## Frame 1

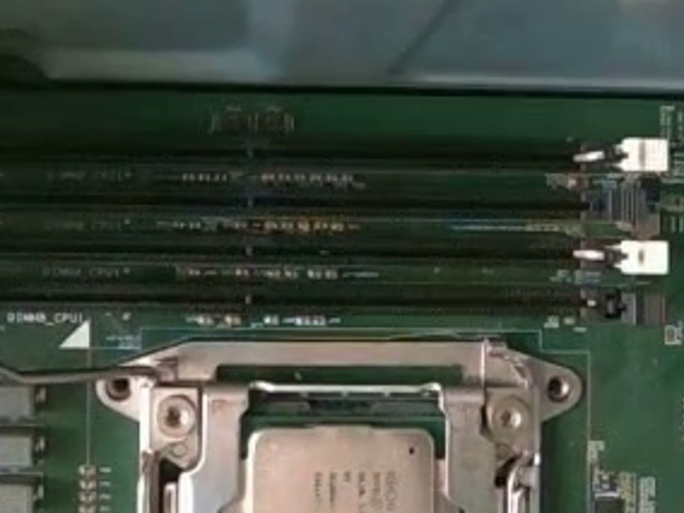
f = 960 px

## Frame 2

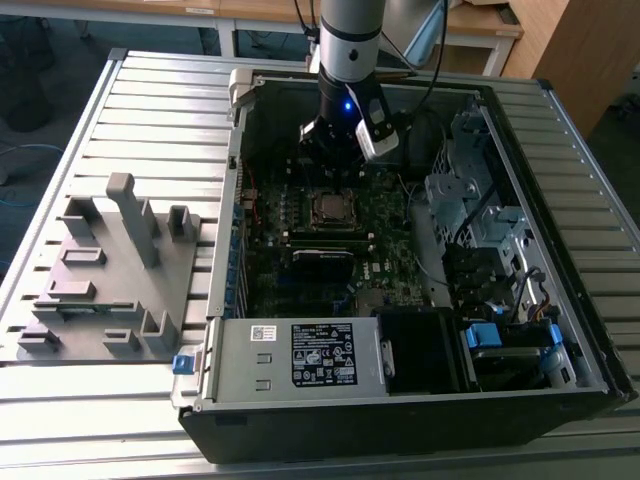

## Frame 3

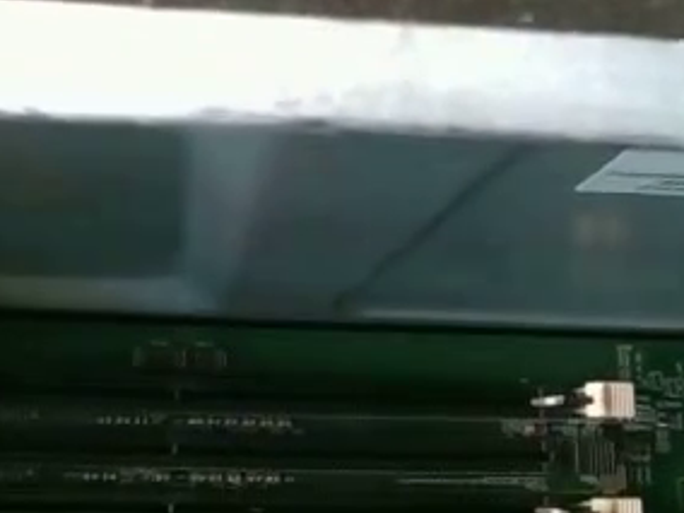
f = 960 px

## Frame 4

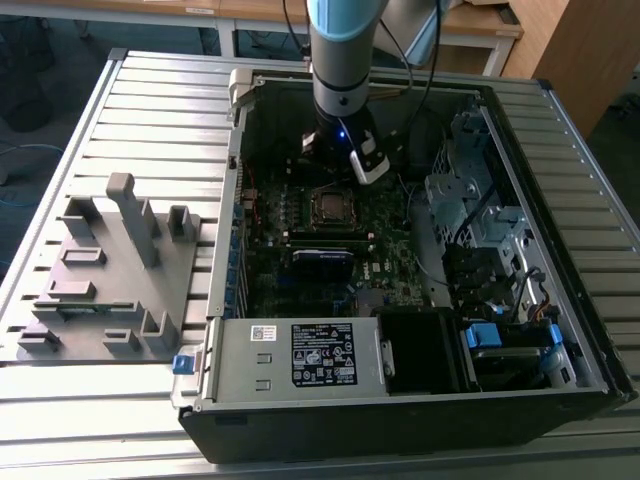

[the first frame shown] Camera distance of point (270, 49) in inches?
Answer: 6.7 in
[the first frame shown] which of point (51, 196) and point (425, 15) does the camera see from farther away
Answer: point (51, 196)
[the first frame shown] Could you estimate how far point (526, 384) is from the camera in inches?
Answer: 8.1 in
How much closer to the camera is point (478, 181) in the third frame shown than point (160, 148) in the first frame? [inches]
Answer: 4.2 in
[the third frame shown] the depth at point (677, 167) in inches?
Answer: 3.6 in
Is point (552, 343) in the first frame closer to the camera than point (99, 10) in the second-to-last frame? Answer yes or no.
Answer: no
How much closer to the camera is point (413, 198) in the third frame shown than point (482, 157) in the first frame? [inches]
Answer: 4.1 in
